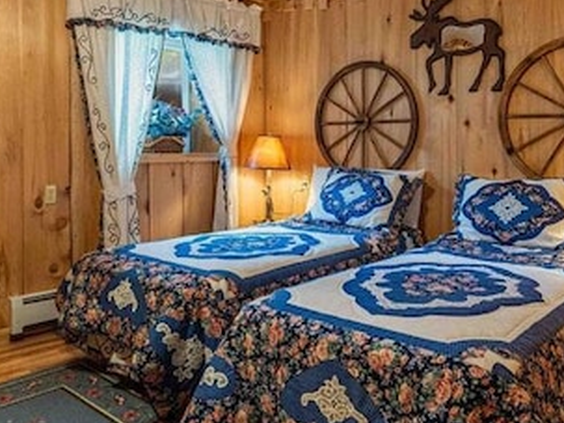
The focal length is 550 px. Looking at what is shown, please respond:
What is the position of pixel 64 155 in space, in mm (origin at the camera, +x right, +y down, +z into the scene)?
(-1365, -358, 3415)

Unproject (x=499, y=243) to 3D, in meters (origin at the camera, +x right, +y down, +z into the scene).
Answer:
(1.11, 0.15, 2.88)

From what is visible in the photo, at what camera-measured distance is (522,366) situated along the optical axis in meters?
1.58

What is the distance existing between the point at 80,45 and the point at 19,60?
0.37 m

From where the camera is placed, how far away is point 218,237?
10.4 feet

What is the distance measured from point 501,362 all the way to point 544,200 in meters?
1.53

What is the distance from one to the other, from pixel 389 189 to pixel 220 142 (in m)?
1.44

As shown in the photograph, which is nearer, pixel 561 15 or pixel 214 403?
pixel 214 403

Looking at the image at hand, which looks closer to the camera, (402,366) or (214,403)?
(402,366)

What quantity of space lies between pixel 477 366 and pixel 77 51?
115 inches

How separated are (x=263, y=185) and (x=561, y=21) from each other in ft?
7.99

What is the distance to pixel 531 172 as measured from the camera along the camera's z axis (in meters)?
3.20

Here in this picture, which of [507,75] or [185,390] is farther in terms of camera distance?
[507,75]

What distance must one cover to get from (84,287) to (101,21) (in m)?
1.69

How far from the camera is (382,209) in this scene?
3393 millimetres

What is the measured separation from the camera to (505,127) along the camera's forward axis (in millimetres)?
3250

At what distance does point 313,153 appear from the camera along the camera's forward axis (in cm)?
424

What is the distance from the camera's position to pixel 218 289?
7.80ft

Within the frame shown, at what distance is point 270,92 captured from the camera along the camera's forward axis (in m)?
4.50

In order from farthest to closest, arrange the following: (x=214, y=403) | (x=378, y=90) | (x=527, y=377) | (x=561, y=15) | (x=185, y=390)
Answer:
(x=378, y=90) → (x=561, y=15) → (x=185, y=390) → (x=214, y=403) → (x=527, y=377)

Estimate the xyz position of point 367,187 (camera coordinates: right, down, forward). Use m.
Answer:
(0.54, -0.16, 3.49)

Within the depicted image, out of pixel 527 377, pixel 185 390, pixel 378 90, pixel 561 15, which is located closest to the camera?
pixel 527 377

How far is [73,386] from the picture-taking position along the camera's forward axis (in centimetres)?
269
